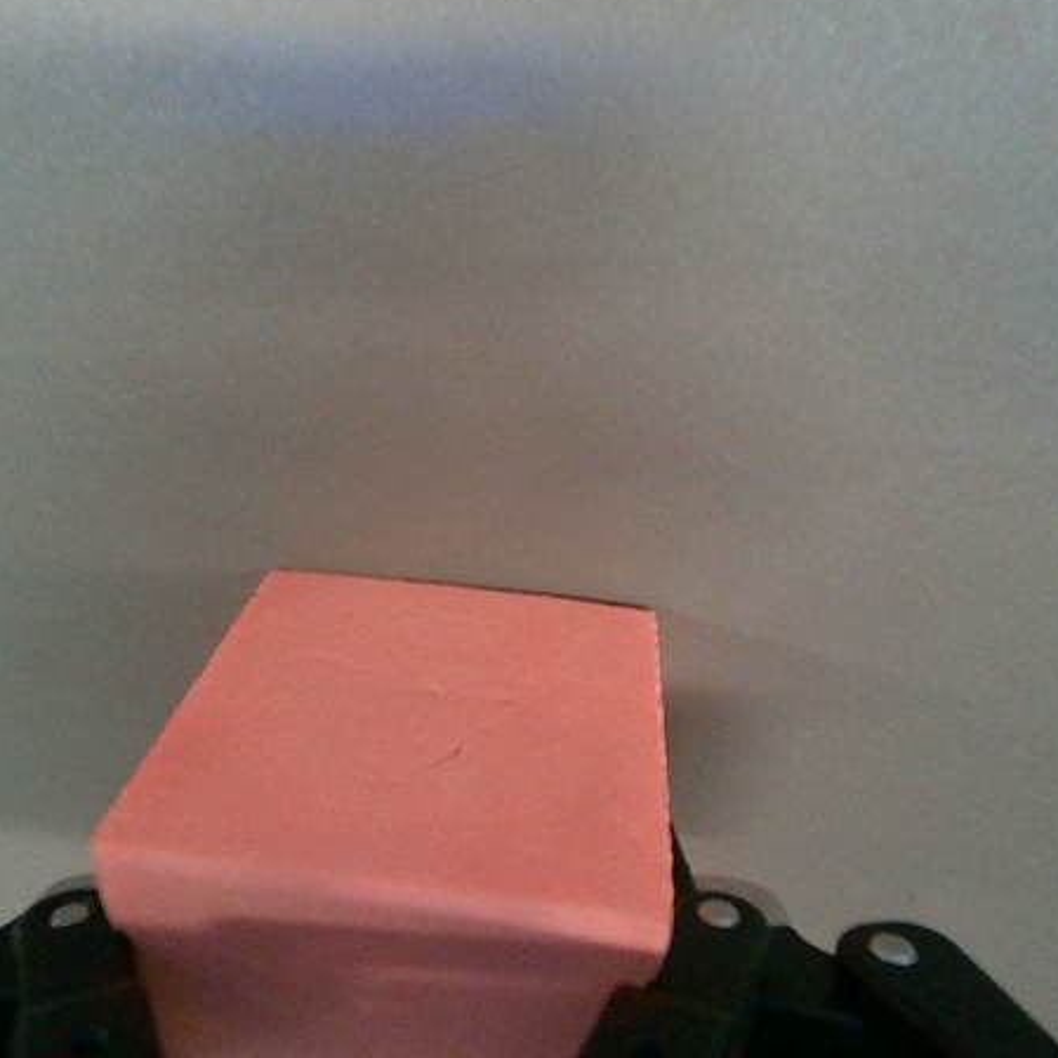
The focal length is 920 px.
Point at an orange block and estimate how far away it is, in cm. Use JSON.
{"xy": [387, 835], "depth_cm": 9.7}
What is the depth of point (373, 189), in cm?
11.7
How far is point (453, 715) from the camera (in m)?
0.115
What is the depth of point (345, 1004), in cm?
10.1
